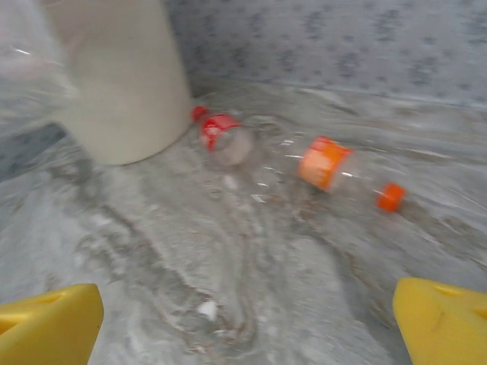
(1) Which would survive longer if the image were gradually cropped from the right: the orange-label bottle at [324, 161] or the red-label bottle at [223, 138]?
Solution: the red-label bottle
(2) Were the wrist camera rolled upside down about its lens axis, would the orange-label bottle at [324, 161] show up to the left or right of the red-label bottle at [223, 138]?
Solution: left
